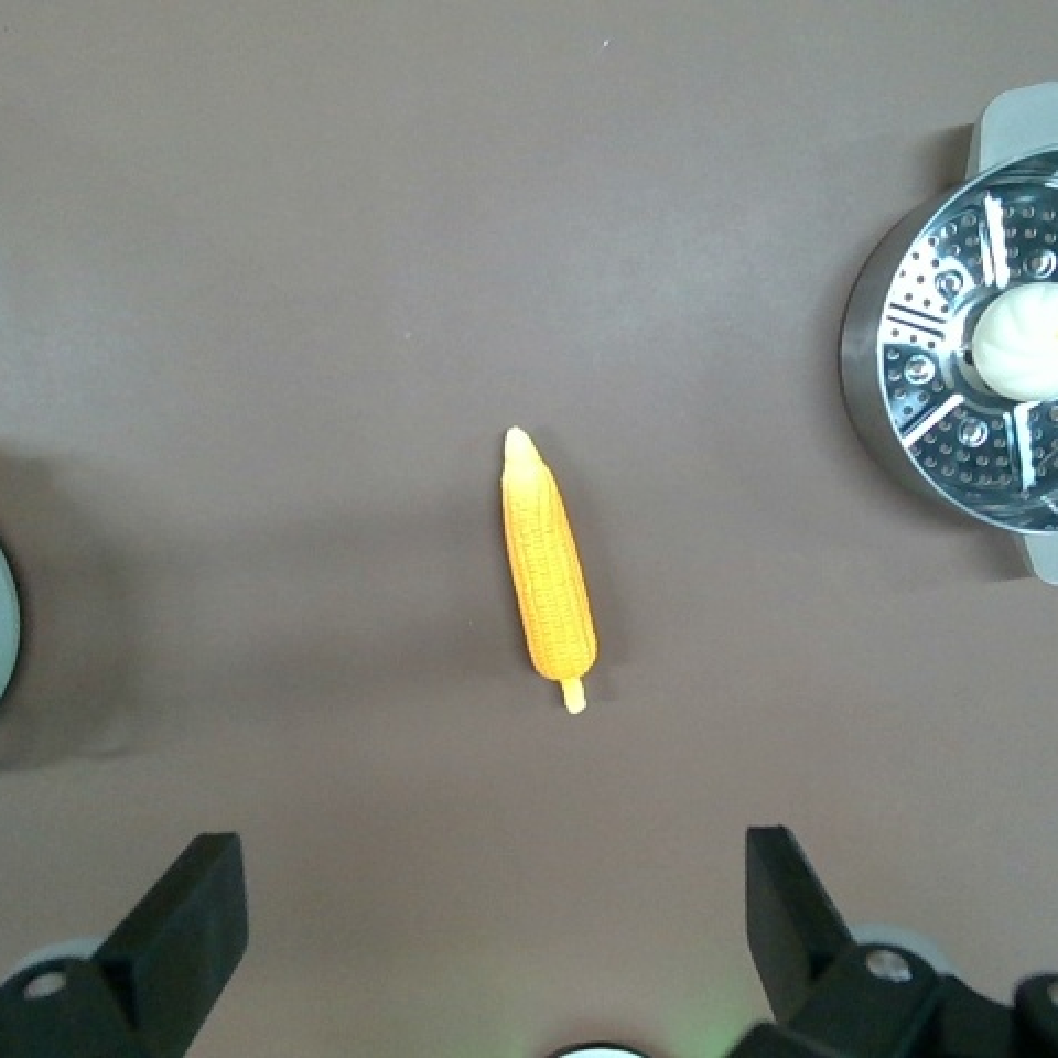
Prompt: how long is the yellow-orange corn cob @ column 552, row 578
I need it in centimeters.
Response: 20.8

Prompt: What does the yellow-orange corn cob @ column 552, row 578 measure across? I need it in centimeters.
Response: 4.6

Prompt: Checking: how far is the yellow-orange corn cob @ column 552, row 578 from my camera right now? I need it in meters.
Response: 0.575

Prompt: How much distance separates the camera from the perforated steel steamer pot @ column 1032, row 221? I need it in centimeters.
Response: 57.5

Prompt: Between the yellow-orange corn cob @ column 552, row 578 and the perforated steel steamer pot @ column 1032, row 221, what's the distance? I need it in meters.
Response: 0.407

